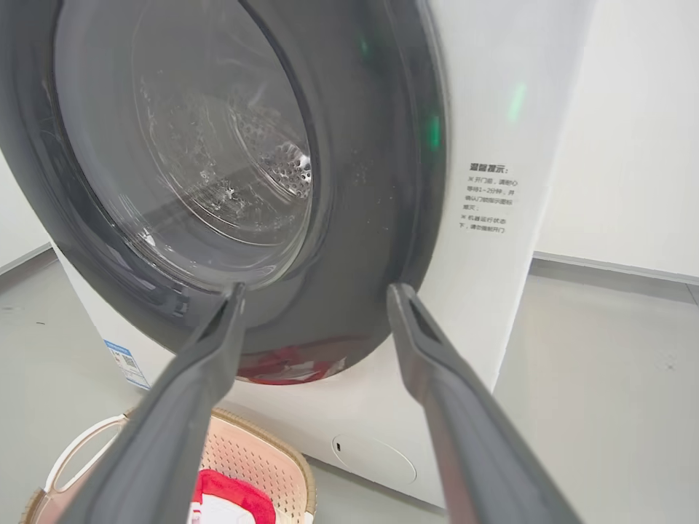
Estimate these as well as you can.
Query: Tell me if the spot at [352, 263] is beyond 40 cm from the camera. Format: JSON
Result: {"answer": false}
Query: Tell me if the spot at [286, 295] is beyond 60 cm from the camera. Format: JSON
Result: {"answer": false}
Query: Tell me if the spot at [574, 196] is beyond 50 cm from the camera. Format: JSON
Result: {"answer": true}
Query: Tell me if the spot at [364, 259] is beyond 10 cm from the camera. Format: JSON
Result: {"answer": true}
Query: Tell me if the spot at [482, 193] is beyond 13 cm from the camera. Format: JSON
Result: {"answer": true}
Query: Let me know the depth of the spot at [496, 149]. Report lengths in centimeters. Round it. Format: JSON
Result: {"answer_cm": 23}
